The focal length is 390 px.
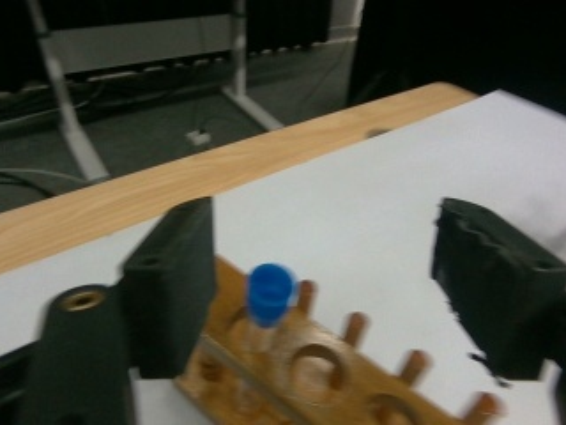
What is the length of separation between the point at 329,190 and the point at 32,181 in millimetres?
1334

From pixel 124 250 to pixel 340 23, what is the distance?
276.8 cm

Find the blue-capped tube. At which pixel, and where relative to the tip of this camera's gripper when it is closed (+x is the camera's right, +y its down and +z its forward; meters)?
(269, 294), offset (-0.016, 0.019, 0.011)

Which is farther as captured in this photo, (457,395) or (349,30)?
(349,30)

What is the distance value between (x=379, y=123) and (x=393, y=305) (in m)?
0.321

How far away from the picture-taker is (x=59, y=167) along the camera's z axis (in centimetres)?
140.3

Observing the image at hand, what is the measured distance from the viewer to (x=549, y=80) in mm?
950

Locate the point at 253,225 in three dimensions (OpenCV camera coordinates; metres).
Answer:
(-0.024, 0.011, 0.325)

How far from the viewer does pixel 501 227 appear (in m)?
0.082

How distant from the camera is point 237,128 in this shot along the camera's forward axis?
168.8 cm

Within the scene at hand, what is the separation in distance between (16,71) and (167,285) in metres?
2.146

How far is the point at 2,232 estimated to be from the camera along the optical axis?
32.3cm

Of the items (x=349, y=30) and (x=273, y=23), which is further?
(x=349, y=30)

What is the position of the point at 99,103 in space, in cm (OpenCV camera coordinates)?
(-83.9, -50.0, 177.3)

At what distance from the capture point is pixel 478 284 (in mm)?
80

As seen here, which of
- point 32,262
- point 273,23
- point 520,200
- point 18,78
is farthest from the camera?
point 273,23

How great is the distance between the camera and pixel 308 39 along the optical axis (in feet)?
8.216

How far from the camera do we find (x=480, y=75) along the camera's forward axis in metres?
1.142
